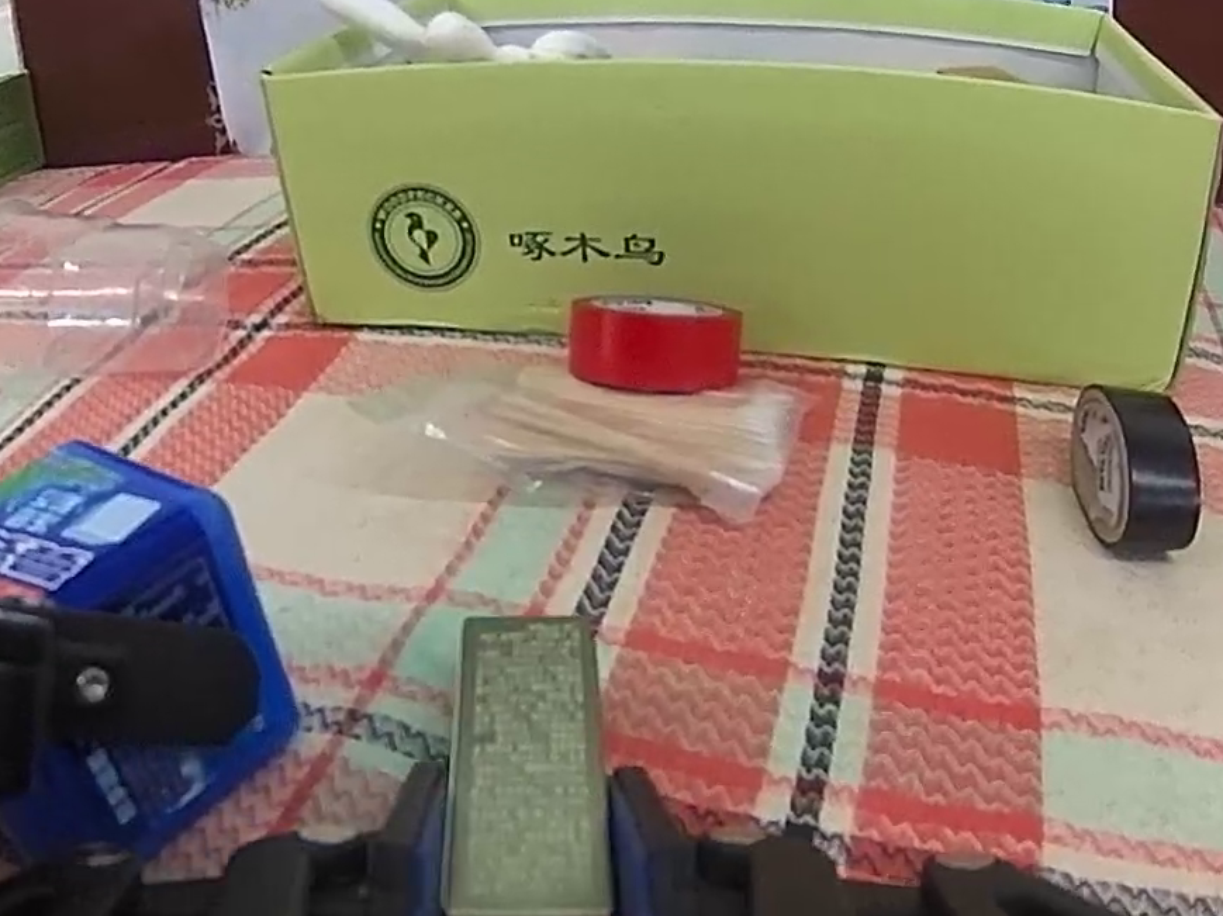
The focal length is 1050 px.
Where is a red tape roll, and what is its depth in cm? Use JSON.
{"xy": [634, 345], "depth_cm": 26.0}
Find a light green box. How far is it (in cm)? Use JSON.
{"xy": [767, 135], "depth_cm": 25.6}
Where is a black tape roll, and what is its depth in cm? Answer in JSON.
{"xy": [1135, 472], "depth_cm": 19.9}
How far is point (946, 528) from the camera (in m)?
0.222
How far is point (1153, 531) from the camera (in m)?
0.200
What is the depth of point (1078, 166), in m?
0.232
